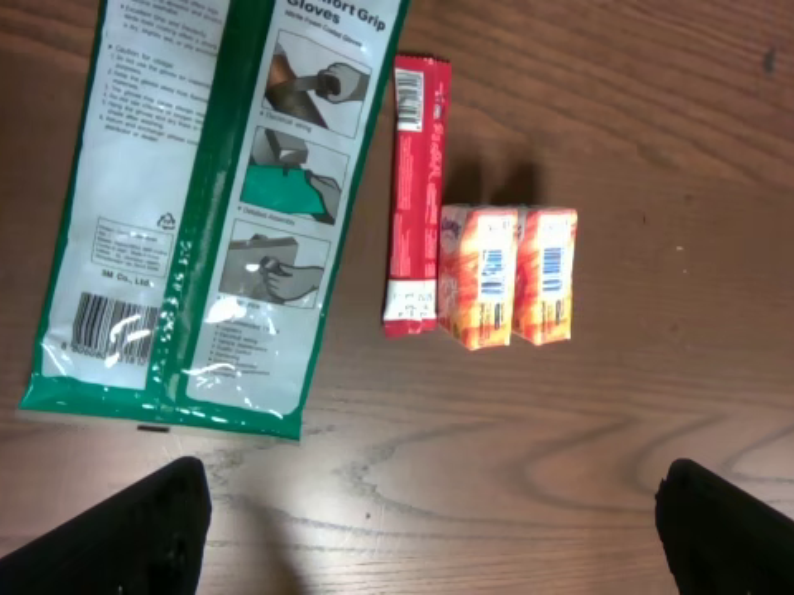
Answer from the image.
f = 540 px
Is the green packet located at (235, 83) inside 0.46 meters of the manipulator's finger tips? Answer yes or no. Yes
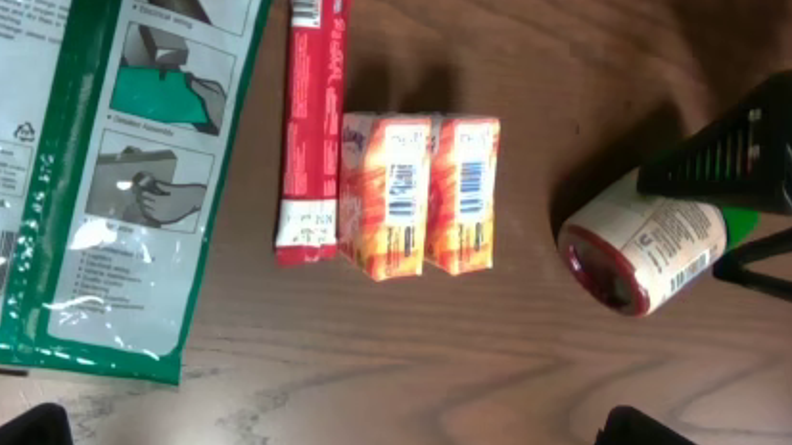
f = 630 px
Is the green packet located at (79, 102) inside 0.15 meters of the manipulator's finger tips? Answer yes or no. No
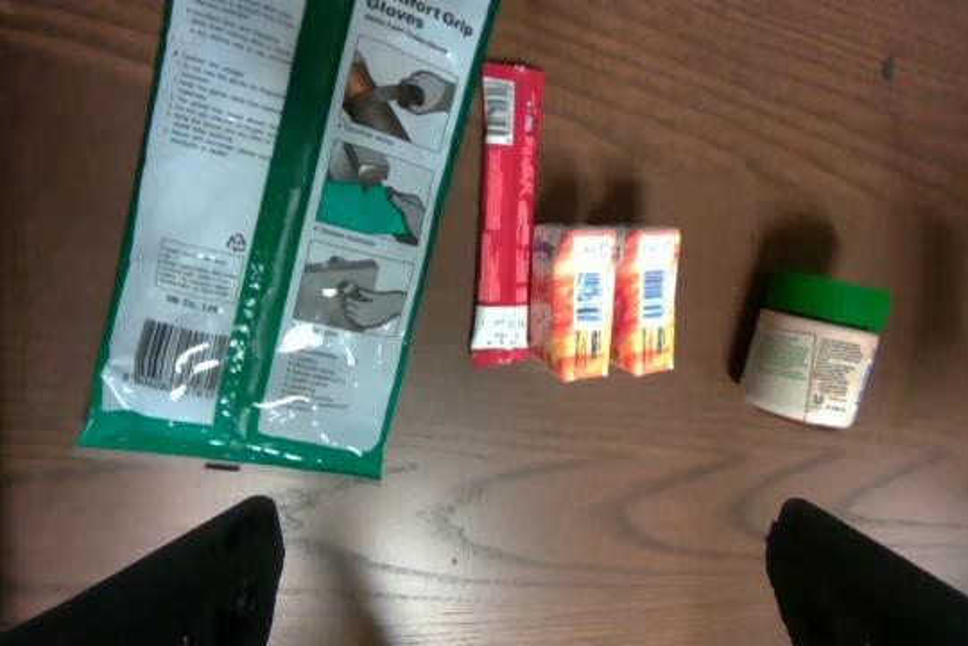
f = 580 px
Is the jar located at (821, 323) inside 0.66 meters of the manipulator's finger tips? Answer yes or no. Yes
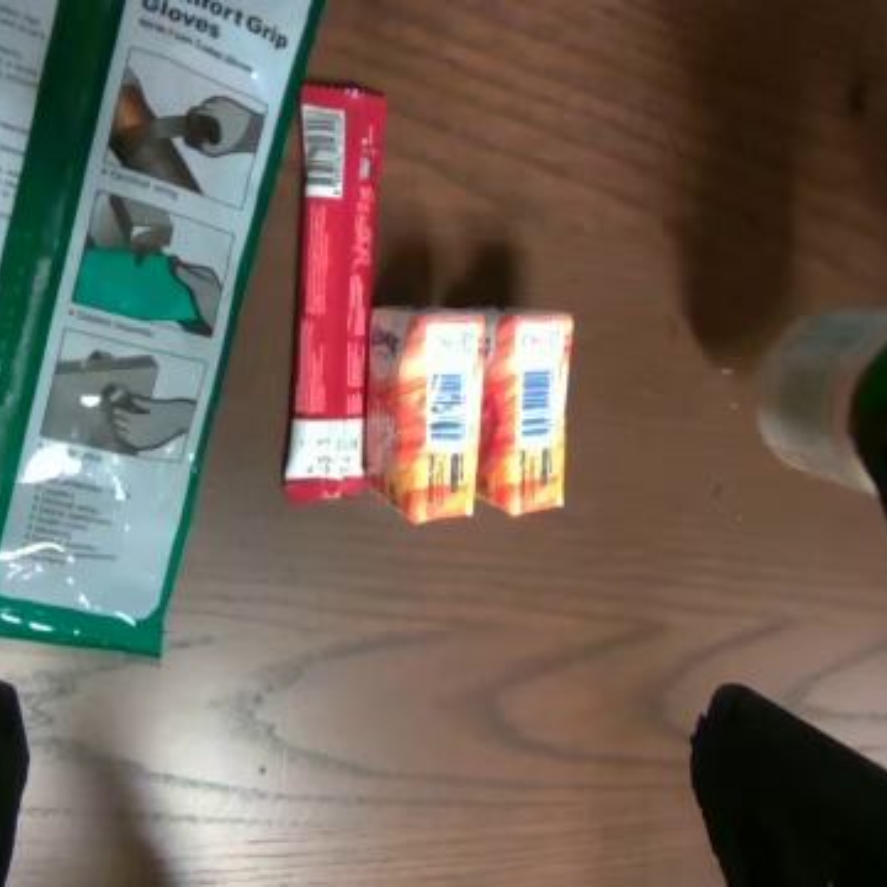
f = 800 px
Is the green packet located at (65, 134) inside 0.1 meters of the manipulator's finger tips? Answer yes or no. No
